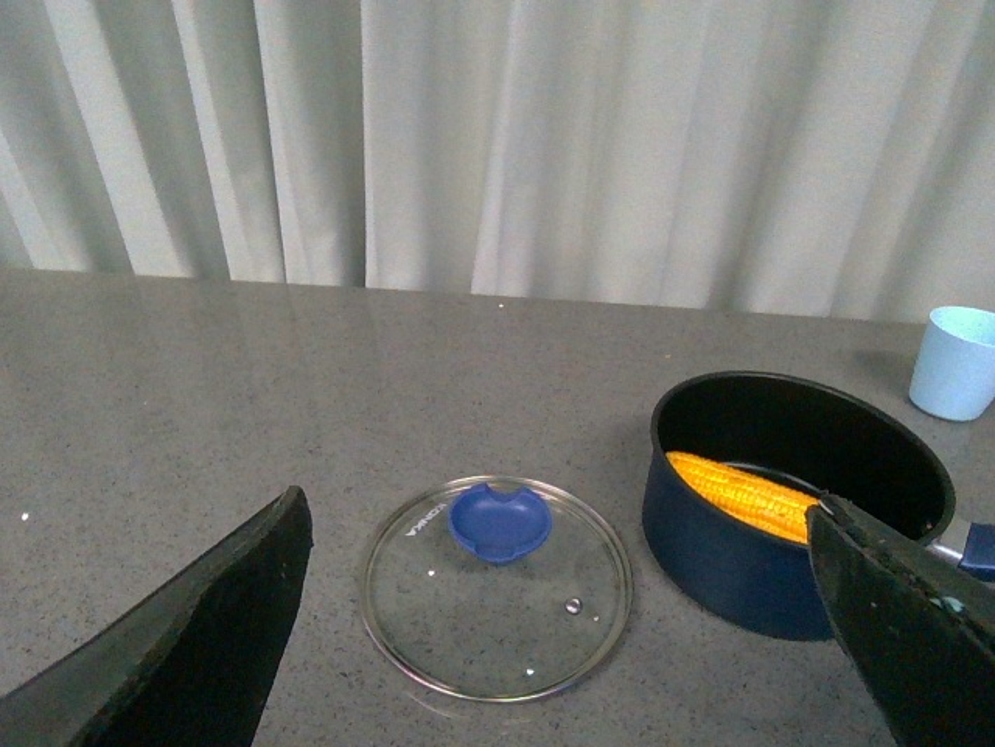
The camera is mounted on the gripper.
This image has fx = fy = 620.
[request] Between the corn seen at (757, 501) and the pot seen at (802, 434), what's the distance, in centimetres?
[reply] Roughly 11.7 cm.
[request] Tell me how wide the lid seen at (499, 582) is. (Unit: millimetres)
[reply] Roughly 165 mm.
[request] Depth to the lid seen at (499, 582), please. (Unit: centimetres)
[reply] Roughly 38.6 cm.
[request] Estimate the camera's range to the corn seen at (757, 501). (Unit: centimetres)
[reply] Roughly 36.3 cm.
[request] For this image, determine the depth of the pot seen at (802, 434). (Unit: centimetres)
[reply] Roughly 45.1 cm.
